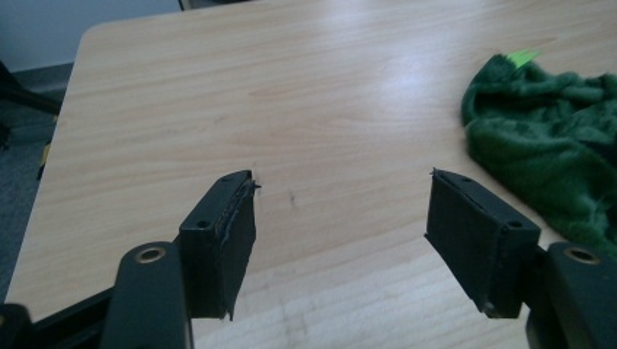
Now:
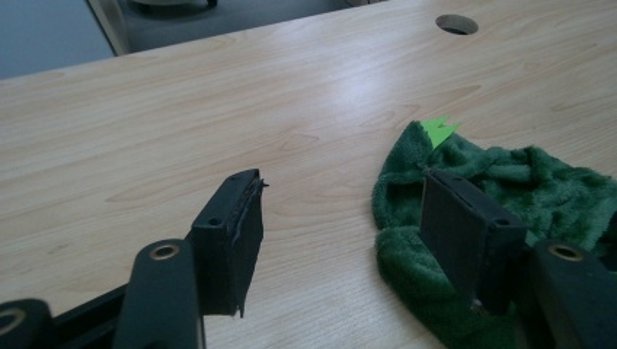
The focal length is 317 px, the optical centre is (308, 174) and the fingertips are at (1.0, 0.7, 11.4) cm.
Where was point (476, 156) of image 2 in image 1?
[555, 76]
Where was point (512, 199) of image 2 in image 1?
[584, 109]
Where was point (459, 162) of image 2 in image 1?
[539, 79]
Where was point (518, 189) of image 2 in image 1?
[590, 105]
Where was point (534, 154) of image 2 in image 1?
[608, 79]
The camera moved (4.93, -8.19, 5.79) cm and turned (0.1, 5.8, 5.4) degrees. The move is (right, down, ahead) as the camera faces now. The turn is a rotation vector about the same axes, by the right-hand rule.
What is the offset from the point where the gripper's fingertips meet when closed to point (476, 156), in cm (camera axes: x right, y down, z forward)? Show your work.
Match in image 1: (555, 76)
Lens distortion: small
With the camera's turn undone = (555, 76) rotated by (-0.1, -5.8, -5.4) degrees = (498, 63)
Disparity in y = 63 - 156 = -93 px
Pixels from centre = 63 - 174 = -111 px
Depth = (focal length * move down - pixels from centre * move ahead) / disparity = (317 * (-8.19) - (-111) * 5.79) / (-93) = (-2596.23 - (-642.69)) / (-93) = -1953.54 / (-93) = 21.0 cm
Right of the camera = (x - centre x) * depth / focal length = (476 - 308) * 21.0 / 317 = 11.1 cm
Down from the camera = (y - centre y) * depth / focal length = (156 - 174) * 21.0 / 317 = -1.2 cm
Offset = (right, down, depth) - fingertips = (11.1, -1.2, 21.0) - (1.0, 0.7, 11.4) = (10.1, -1.9, 9.6) cm
Between the fingers? no
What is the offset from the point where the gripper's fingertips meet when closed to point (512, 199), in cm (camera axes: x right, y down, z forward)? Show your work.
Match in image 1: (584, 109)
Lens distortion: small
With the camera's turn undone = (584, 109) rotated by (-0.1, -5.8, -5.4) degrees = (525, 92)
Disparity in y = 92 - 199 = -107 px
Pixels from centre = 92 - 174 = -82 px
Depth = (focal length * move down - pixels from centre * move ahead) / disparity = (317 * (-8.19) - (-82) * 5.79) / (-107) = (-2596.23 - (-474.78)) / (-107) = -2121.45 / (-107) = 19.8 cm
Right of the camera ~ 12.9 cm
Down from the camera ~ 1.6 cm
Offset = (right, down, depth) - fingertips = (12.9, 1.6, 19.8) - (1.0, 0.7, 11.4) = (11.9, 0.9, 8.4) cm
Between the fingers? no
